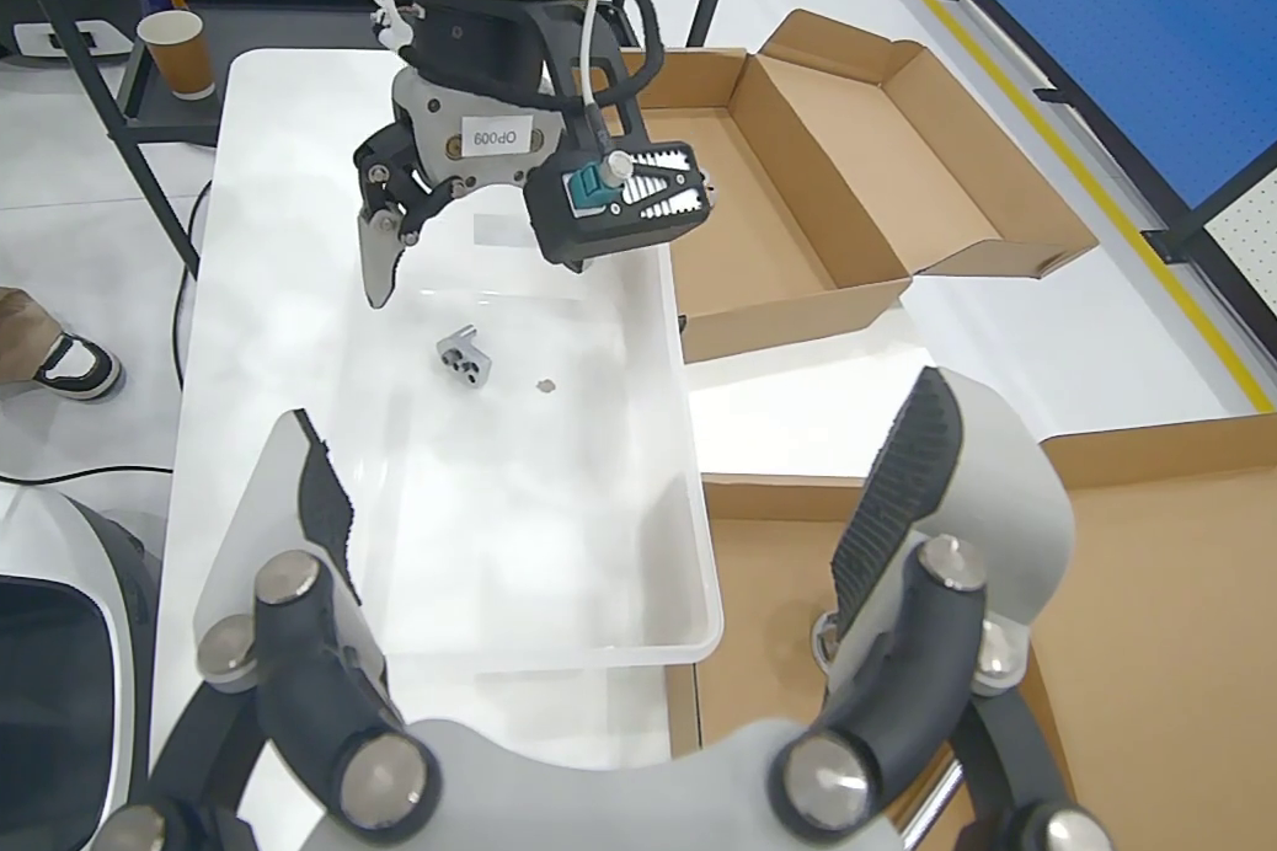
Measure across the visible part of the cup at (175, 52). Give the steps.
Physical size ≈ 11.6 cm
Edge pixels: (167, 11), (185, 99)
Size in pixels = √((185 − 167)² + (99 − 11)²) = 90 px
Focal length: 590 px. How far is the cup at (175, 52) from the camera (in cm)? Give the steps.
Depth = focal length × physical size ÷ size in pixels = 590 × 11.6 ÷ 90 = 76.0 cm
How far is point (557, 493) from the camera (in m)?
0.388
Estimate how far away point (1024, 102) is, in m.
2.058
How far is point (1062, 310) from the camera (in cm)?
157.2
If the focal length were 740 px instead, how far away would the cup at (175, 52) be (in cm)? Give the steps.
Depth = focal length × physical size ÷ size in pixels = 740 × 11.6 ÷ 90 = 95.4 cm
